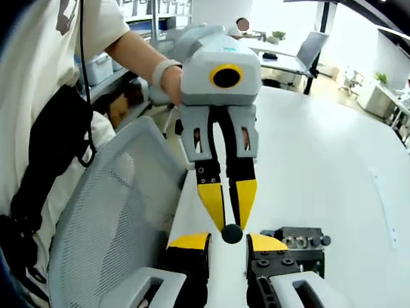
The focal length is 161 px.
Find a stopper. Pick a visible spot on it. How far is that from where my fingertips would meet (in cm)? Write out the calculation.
Where the fingertips would meet: pixel (229, 230), depth: about 12.5 cm
Stopper: pixel (232, 232), depth: about 11.9 cm
Forward = object depth - fingertip depth = 11.9 - 12.5 = -0.6 cm
Right of the fingertips: about 0.2 cm
Down from the fingertips: about -0.1 cm
Total distance = sqrt(forward^2 + right^2 + down^2) = sqrt((-0.6)^2 + 0.2^2 + (-0.1)^2) = 0.6 cm
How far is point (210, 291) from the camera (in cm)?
19.6
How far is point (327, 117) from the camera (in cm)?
57.2
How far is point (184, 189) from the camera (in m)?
0.326
